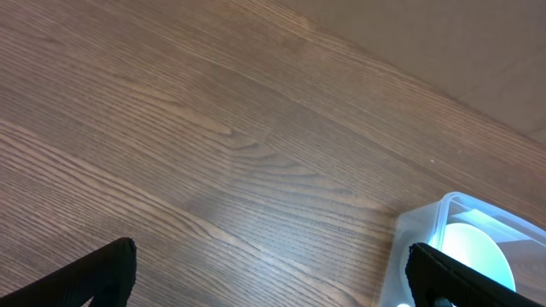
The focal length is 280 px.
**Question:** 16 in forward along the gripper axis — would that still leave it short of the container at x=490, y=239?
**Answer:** no

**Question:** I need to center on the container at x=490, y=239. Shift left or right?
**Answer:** Right, I think.

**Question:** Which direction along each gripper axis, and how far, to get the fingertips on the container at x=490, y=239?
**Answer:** Go 10.4 in right, 6.6 in down and 7.2 in forward.

